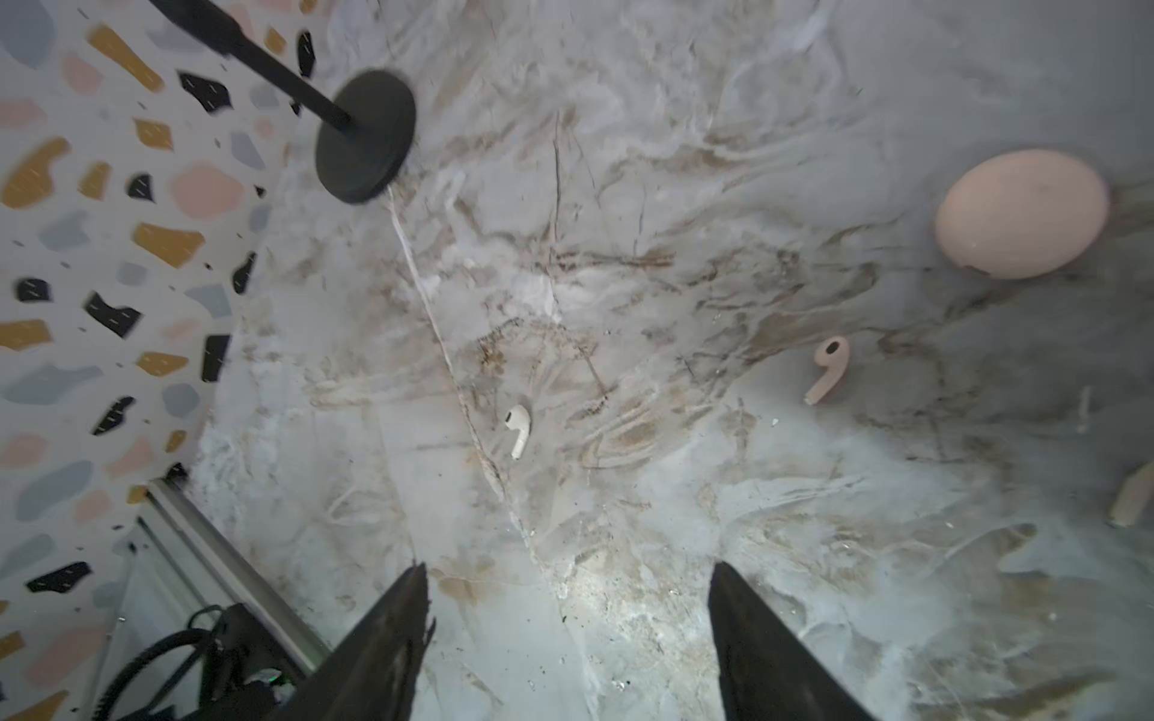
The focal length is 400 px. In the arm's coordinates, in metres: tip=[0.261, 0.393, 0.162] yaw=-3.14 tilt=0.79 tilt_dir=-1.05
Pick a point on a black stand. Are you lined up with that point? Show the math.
Black stand: at (370, 118)
Where the gripper would land if lowered straight down: (683, 504)
Gap right in the image ≈ -0.248 m
Gap up in the image ≈ 0.295 m
Image right, in the arm's axes = (cos(yaw), sin(yaw)) = (cos(-3.14), sin(-3.14)) = (-1.000, -0.002)
Image up, in the arm's axes = (-sin(yaw), cos(yaw)) = (0.002, -1.000)
Move = gap right × image right + gap up × image up = -0.248 × (-1.000, -0.002) + 0.295 × (0.002, -1.000) = (0.249, -0.295) m
Target = tip + move = (0.261, 0.393) + (0.249, -0.295) = (0.510, 0.098) m
Distance to move = √(0.249² + (-0.295)²) = 0.386 m
Lined up (within 0.02 m)? 0.386 ≥ 0.02, so no
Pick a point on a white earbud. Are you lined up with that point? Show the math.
White earbud: at (518, 416)
Where the gripper would land if lowered straight down: (683, 504)
Gap right in the image ≈ -0.102 m
Gap up in the image ≈ 0.047 m
Image right, in the arm's axes = (cos(yaw), sin(yaw)) = (cos(-3.14), sin(-3.14)) = (-1.000, -0.002)
Image up, in the arm's axes = (-sin(yaw), cos(yaw)) = (0.002, -1.000)
Move = gap right × image right + gap up × image up = -0.102 × (-1.000, -0.002) + 0.047 × (0.002, -1.000) = (0.102, -0.047) m
Target = tip + move = (0.261, 0.393) + (0.102, -0.047) = (0.363, 0.346) m
Distance to move = √(0.102² + (-0.047)²) = 0.112 m
Lined up (within 0.02 m)? 0.112 ≥ 0.02, so no
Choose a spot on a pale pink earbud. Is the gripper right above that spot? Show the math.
Pale pink earbud: at (831, 356)
Where the gripper would land if lowered straight down: (683, 504)
Gap right in the image ≈ 0.075 m
Gap up in the image ≈ 0.069 m
Image right, in the arm's axes = (cos(yaw), sin(yaw)) = (cos(-3.14), sin(-3.14)) = (-1.000, -0.002)
Image up, in the arm's axes = (-sin(yaw), cos(yaw)) = (0.002, -1.000)
Move = gap right × image right + gap up × image up = 0.075 × (-1.000, -0.002) + 0.069 × (0.002, -1.000) = (-0.075, -0.069) m
Target = tip + move = (0.261, 0.393) + (-0.075, -0.069) = (0.186, 0.324) m
Distance to move = √((-0.075)² + (-0.069)²) = 0.102 m
Lined up (within 0.02 m)? 0.102 ≥ 0.02, so no
